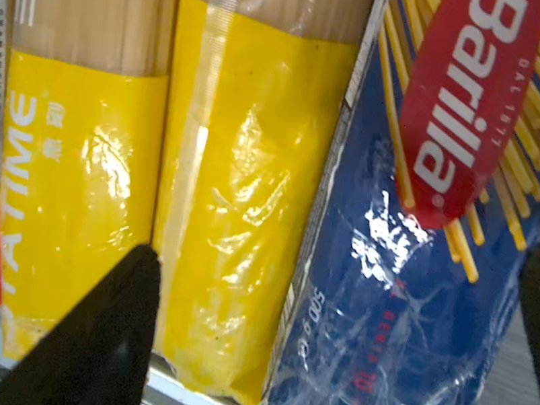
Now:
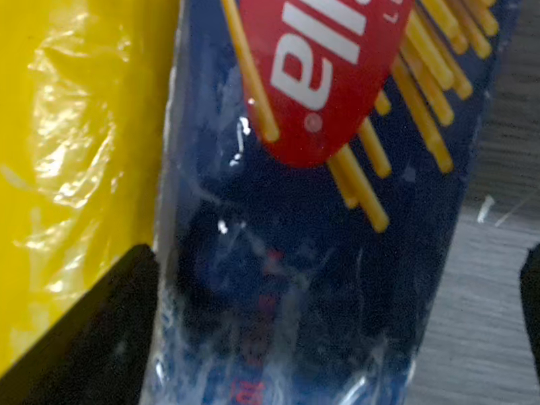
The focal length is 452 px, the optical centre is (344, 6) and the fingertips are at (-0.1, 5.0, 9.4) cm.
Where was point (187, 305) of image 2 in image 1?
[333, 308]
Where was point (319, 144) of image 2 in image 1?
[439, 215]
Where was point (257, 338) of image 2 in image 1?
[377, 341]
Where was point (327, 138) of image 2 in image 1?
[445, 212]
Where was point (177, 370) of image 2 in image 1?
[318, 353]
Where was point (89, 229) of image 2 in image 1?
[259, 242]
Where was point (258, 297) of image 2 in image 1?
[383, 311]
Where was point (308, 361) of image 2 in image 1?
[410, 365]
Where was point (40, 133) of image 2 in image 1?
[243, 171]
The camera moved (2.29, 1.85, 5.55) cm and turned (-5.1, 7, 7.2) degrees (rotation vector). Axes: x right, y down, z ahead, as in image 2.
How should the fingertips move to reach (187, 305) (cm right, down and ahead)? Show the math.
In image 1: (333, 308)
Lens distortion: small
With the camera's turn undone = (333, 308) rotated by (5.1, -7, -7.2) degrees = (313, 257)
Parallax in x = 313 - 187 = 126 px
Pixels from centre = 313 - 344 = -31 px
Depth = (focal length × move right - pixels from centre × move ahead) / parallax = (452 × 2.29 - (-31) × 5.55) / 126 = (1035.08 - (-172.05)) / 126 = 1207.13 / 126 = 9.6 cm
Right of the camera ≈ -3.3 cm
Down from the camera ≈ 5.9 cm
From the fingertips = (right, down, depth) - fingertips = (-3.3, 5.9, 9.6) - (-0.1, 5.0, 9.4) = (-3.2, 0.9, 0.2) cm
Would closing now pinch that exact spot? maybe
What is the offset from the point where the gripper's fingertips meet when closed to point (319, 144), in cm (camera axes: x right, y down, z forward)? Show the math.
In image 1: (439, 215)
Lens distortion: small
With the camera's turn undone = (439, 215) rotated by (5.1, -7, -7.2) degrees = (402, 155)
Parallax in x = 402 - 319 = 83 px
Pixels from centre = 402 - 344 = 58 px
Depth = (focal length × move right - pixels from centre × move ahead) / parallax = (452 × 2.29 - 58 × 5.55) / 83 = (1035.08 - 321.9) / 83 = 713.18 / 83 = 8.6 cm
Right of the camera = (x - centre x) × depth / focal length = (319 - 344) × 8.6 / 452 = -0.5 cm
Down from the camera = (y - centre y) × depth / focal length = (144 - 6) × 8.6 / 452 = 2.6 cm
From the fingertips = (right, down, depth) - fingertips = (-0.5, 2.6, 8.6) - (-0.1, 5.0, 9.4) = (-0.4, -2.4, -0.8) cm
Would closing now pinch that exact spot? no
